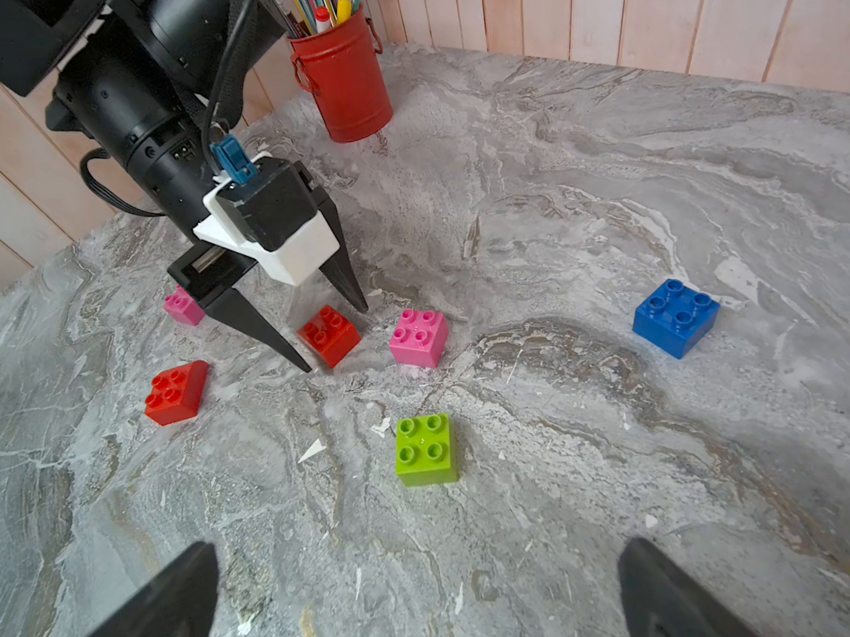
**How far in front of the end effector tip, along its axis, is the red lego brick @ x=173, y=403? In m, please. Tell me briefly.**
Approx. 0.199 m.

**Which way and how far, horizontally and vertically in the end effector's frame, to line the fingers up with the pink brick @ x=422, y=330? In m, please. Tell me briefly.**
Go 0.002 m left and 0.046 m down.

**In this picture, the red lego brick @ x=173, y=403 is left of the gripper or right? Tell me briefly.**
That's left.

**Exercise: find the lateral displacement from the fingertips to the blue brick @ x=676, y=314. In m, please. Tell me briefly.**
Looks like 0.146 m right.

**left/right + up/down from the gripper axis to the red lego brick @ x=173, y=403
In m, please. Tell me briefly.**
The gripper should go 0.193 m left and 0.105 m down.

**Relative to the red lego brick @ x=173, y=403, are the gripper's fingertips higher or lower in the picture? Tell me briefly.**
The gripper's fingertips are lower in the picture.

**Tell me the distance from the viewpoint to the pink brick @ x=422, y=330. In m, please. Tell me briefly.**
The depth is 0.295 m.

